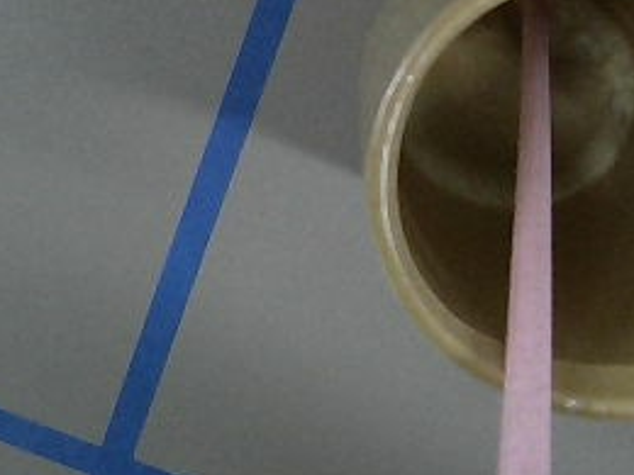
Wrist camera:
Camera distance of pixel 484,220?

about 30.5 centimeters

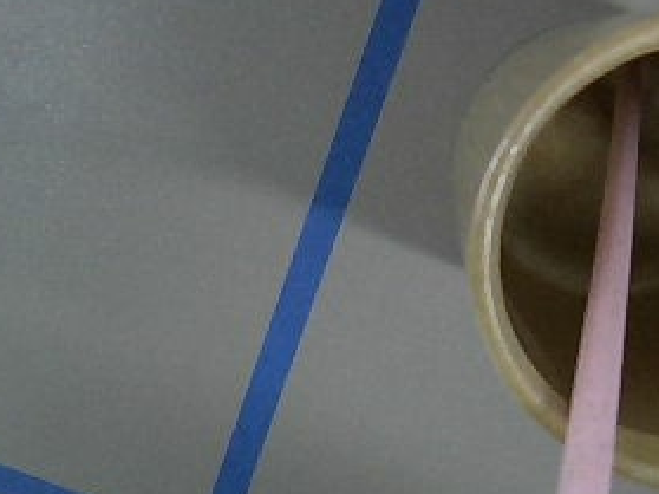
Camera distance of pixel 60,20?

about 30.5 centimeters

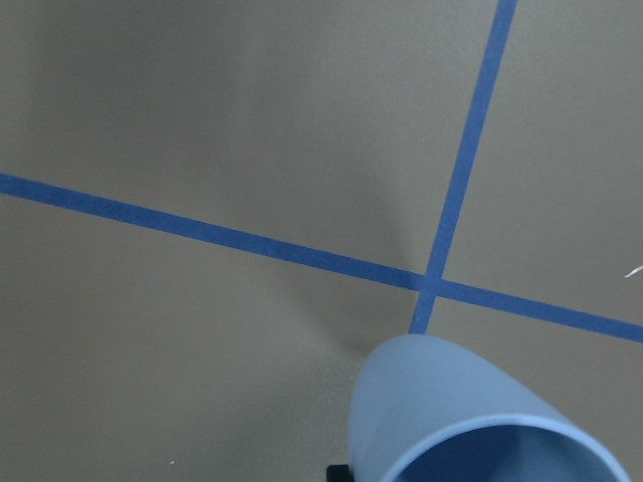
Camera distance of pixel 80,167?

about 23.4 centimeters

